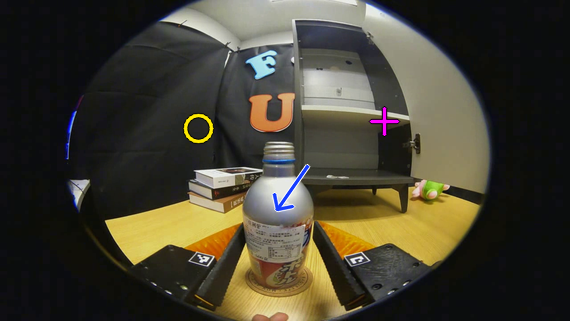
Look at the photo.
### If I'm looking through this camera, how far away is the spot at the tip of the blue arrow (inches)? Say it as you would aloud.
Four inches.

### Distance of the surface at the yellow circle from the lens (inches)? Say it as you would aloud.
Twenty-nine inches.

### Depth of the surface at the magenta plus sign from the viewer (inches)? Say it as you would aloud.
Fourteen inches.

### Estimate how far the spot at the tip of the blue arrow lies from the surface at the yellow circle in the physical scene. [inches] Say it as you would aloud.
Thirty-four inches.

